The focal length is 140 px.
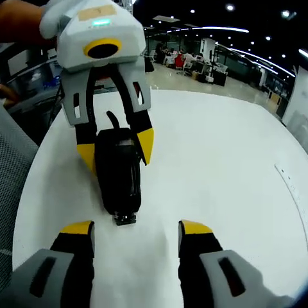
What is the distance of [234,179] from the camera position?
21.6 centimetres

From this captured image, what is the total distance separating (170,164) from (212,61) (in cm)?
540.7

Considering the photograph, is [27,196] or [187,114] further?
[187,114]

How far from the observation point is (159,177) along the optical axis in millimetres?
204

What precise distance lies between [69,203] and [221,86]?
16.076ft

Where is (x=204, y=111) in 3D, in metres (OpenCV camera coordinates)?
(0.163, -0.133, 0.399)

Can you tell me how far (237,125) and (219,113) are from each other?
0.256ft

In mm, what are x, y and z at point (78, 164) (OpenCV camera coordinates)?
(-127, 17, 204)

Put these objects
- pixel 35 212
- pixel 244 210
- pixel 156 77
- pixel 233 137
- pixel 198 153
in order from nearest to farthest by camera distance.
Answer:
pixel 35 212
pixel 244 210
pixel 198 153
pixel 233 137
pixel 156 77

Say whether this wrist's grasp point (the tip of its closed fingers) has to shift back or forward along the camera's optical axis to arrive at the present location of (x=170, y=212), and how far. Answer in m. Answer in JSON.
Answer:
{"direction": "forward", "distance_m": 0.043}

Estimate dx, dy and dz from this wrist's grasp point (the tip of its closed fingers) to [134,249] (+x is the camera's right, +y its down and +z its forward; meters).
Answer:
(-0.007, 0.044, 0.003)

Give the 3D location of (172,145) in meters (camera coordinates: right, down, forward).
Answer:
(0.036, -0.017, 0.262)

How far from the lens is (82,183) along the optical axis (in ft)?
0.59

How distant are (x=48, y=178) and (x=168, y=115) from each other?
314 mm

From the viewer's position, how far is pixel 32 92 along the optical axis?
713 mm

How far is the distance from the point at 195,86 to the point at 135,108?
3.71 metres

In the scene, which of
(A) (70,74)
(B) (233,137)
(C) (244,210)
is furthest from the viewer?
(B) (233,137)

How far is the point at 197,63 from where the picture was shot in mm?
3693

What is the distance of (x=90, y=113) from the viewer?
0.13 m

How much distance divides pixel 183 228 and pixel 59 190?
7.12 inches

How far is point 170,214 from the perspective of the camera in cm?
16.3

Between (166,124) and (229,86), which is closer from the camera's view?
(166,124)

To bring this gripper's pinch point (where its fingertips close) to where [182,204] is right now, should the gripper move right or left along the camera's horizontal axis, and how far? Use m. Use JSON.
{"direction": "right", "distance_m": 0.052}

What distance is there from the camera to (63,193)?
6.33 inches

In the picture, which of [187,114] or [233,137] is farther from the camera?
[187,114]

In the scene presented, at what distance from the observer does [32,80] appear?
614mm

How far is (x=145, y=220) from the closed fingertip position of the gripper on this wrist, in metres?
0.04
